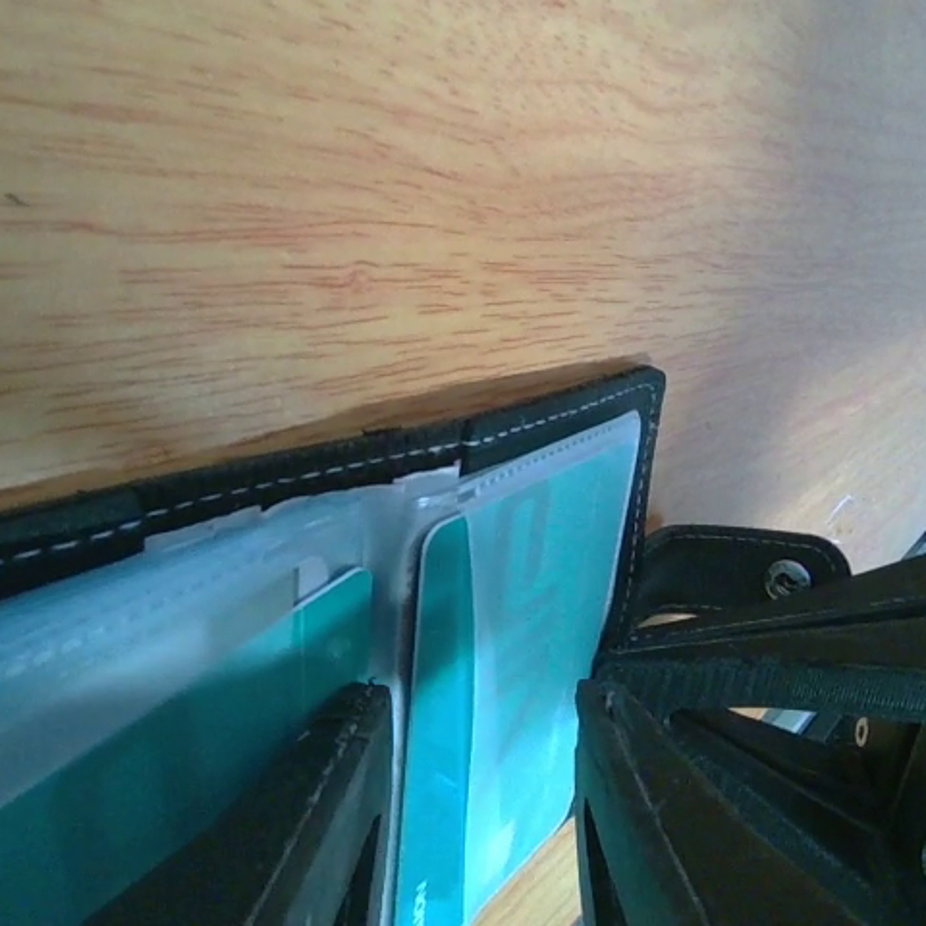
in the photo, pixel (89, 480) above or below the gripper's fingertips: above
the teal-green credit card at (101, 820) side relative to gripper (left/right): left
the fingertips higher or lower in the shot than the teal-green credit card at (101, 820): higher
